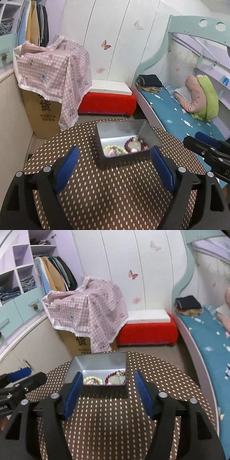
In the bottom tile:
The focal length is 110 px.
What's the depth to the round brown polka-dot table at x=109, y=421? About 197 millimetres.
Which would the camera see as farther away: the silver metal tin at x=99, y=361 or the surface at x=84, y=284? The surface at x=84, y=284.
How far into the scene is the surface at x=50, y=318, counting from the camera? About 821 millimetres.
Can you tell how far the surface at x=176, y=272 is from the camera? About 994 millimetres.
depth of the surface at x=62, y=397 About 72 millimetres.
Which is nearer in depth, the surface at x=89, y=346 or the surface at x=43, y=347? The surface at x=43, y=347.
Need depth of the surface at x=52, y=346 from the camera. About 898 millimetres.
How far off is the silver metal tin at x=99, y=361 from the round brown polka-dot table at x=109, y=421? About 159 millimetres.
